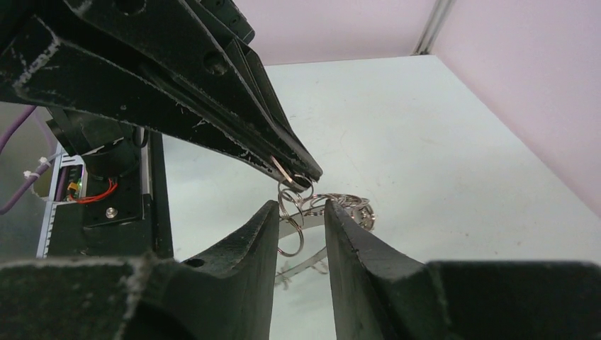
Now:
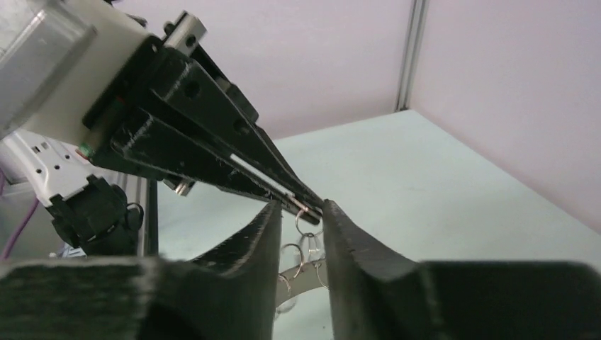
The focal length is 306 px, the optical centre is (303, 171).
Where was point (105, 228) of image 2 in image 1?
[111, 140]
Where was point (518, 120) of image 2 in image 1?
[547, 86]
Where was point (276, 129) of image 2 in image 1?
[288, 52]
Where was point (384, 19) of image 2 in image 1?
out of view
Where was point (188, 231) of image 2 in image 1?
[196, 153]
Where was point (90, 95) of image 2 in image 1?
moved
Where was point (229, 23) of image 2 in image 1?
out of view
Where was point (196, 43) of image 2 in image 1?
moved
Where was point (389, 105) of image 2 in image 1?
[410, 46]
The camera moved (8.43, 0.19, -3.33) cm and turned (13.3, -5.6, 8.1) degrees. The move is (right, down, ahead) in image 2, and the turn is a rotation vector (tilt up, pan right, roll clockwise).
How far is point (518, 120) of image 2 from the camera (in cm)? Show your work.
Same point in image 1: (547, 86)
Lens distortion: small
Corrected for the turn = (547, 86) rotated by (-13.3, 5.6, -8.1) degrees = (575, 119)
Parallax in x = 575 - 518 = 57 px
Pixels from centre = 575 - 303 = 272 px
Depth = (focal length * move right - pixels from centre * move ahead) / parallax = (306 * 8.43 - 272 * (-3.33)) / 57 = (2579.58 - (-905.76)) / 57 = 3485.34 / 57 = 61.1 cm
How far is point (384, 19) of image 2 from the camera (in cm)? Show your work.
Same point in image 1: out of view, so can't triangulate
Estimated depth: about 77.3 cm
